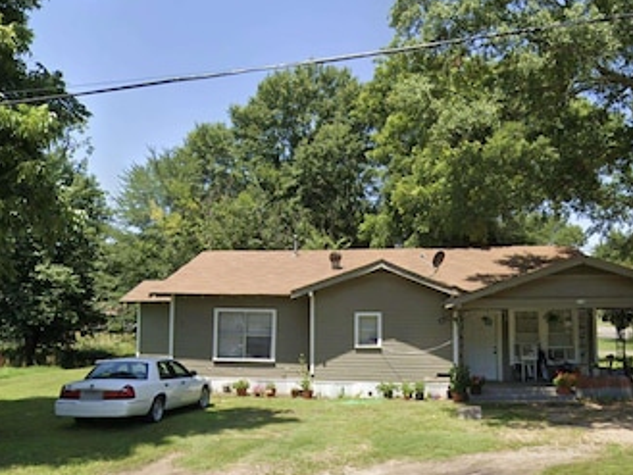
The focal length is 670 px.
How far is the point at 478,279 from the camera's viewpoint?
20.4m

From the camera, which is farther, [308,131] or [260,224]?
[308,131]

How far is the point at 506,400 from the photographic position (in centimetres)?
1724

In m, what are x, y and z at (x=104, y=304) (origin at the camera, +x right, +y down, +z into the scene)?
(-10.03, 3.28, 33.39)

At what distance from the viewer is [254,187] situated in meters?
42.9

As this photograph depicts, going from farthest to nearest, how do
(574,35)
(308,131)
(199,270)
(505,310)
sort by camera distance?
(308,131) → (199,270) → (505,310) → (574,35)

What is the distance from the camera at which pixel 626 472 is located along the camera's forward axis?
8987mm

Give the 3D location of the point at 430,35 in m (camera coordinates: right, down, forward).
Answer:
(2.44, -4.28, 14.19)

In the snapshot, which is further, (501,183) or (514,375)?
(514,375)

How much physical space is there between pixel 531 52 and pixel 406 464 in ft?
26.6

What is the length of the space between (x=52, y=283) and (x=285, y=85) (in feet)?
72.0

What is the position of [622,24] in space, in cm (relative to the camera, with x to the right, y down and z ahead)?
(568, -396, 1202)

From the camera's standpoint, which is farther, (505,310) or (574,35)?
(505,310)

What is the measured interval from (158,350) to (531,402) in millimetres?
12877

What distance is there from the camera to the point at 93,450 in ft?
38.5

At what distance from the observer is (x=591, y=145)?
15265 millimetres

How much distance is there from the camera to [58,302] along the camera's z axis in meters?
30.9

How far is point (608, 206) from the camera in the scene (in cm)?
1730

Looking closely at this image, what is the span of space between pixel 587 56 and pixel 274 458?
931cm

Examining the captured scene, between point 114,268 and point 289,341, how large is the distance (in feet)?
58.7

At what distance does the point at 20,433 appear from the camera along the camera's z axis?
44.7 ft

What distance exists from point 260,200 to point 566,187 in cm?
2613

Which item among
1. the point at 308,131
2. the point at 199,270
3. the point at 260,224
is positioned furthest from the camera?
the point at 308,131
